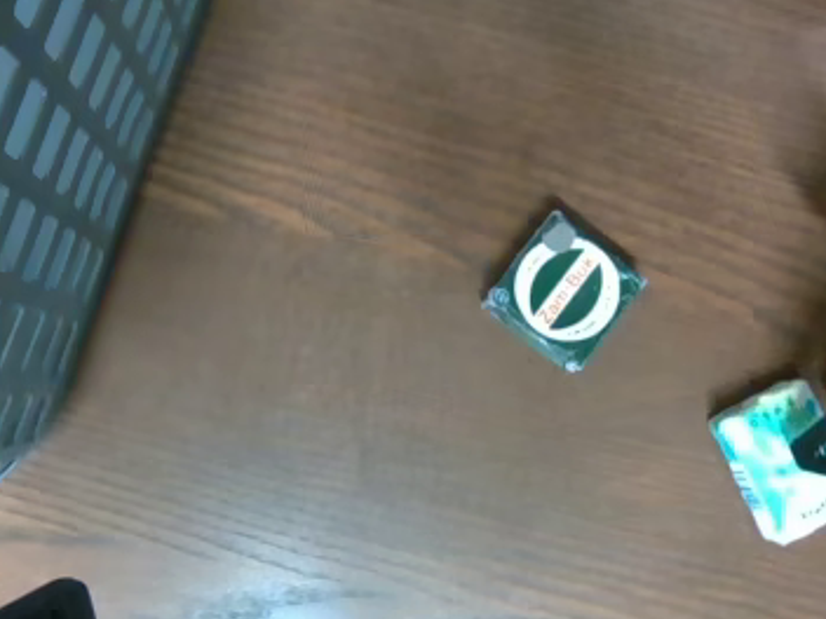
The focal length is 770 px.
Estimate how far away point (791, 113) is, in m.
0.451
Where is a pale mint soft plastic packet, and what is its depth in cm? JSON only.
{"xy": [799, 500], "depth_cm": 40.1}
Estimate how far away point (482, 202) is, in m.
0.431
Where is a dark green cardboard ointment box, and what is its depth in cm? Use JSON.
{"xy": [559, 298], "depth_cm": 40.4}
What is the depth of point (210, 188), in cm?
42.0
